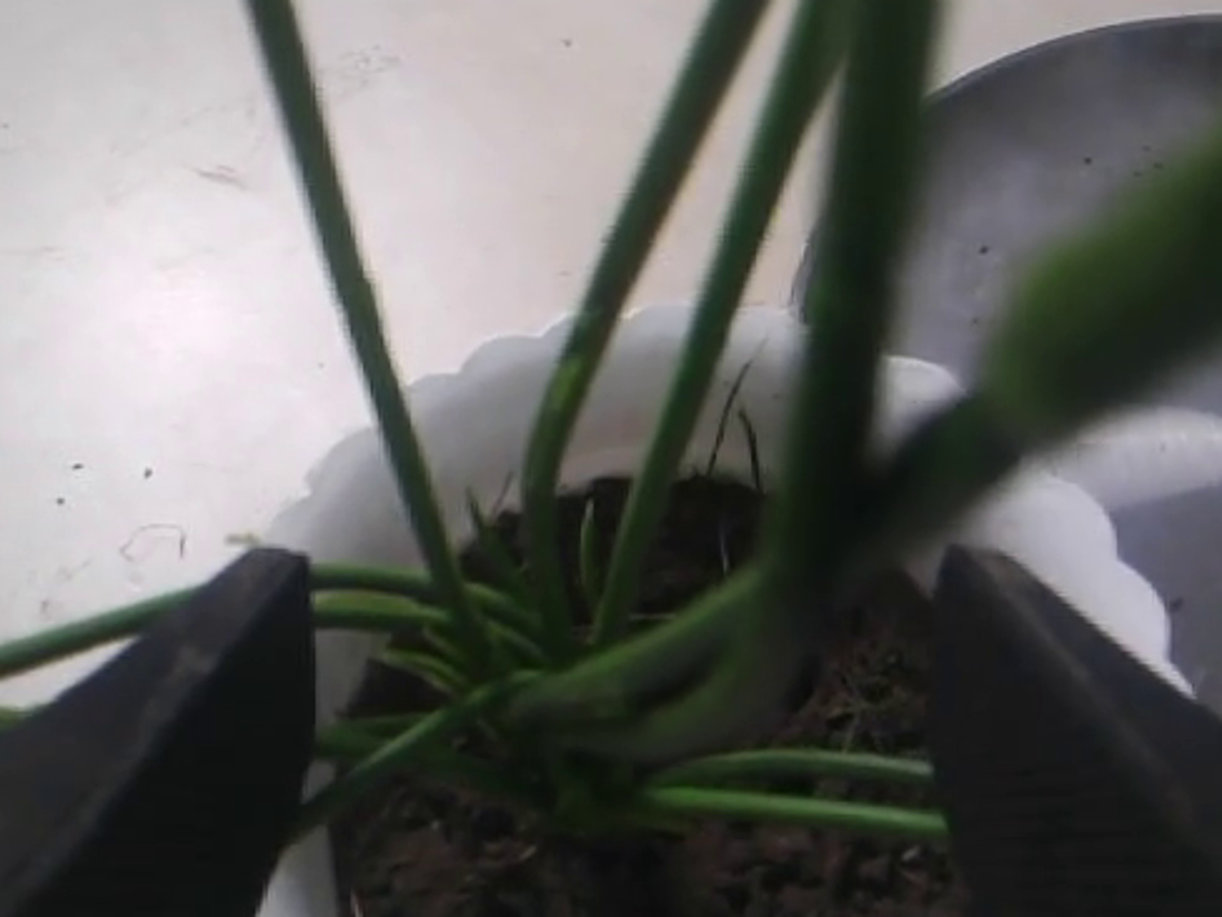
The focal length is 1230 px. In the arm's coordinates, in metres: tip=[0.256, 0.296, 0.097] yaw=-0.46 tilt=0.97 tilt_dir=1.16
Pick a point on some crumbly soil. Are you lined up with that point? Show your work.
Crumbly soil: pixel (837, 840)
Going straight down, the gripper lands at: (646, 789)
Error right in the image ≈ 0.026 m
Error up in the image ≈ -0.005 m
Image right, in the arm's axes = (cos(yaw), sin(yaw)) = (cos(-0.46), sin(-0.46)) = (0.896, -0.444)
Image up, in the arm's axes = (-sin(yaw), cos(yaw)) = (0.444, 0.896)
Move = error right × image right + error up × image up = 0.026 × (0.896, -0.444) + (-0.005) × (0.444, 0.896) = (0.021, -0.016) m
New position = tip + move = (0.256, 0.296) + (0.021, -0.016) = (0.277, 0.280) m
Distance to move = √(0.021² + (-0.016)²) = 0.026 m
Lined up (within 0.02 m)? 0.026 ≥ 0.02, so no
